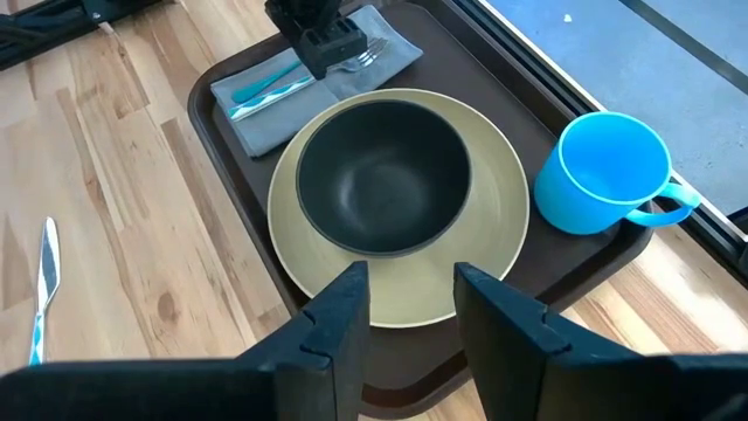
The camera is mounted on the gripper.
Which one's nearer to the gripper jaws — the beige plate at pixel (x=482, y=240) or the blue cup? Tell me briefly.
It would be the beige plate.
Which one's nearer to the gripper jaws — the dark bowl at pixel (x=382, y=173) or the grey napkin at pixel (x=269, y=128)? Tell me briefly.
It would be the dark bowl.
How far forward until the jaws are level with the blue-and-white handle at pixel (x=240, y=111)? Measure in centimeters. Tell me briefly.
About 36.0 centimeters.
gripper to the blue-and-white handle at pixel (x=240, y=111): go left or go right? Tell me briefly.
Confirmed: left.
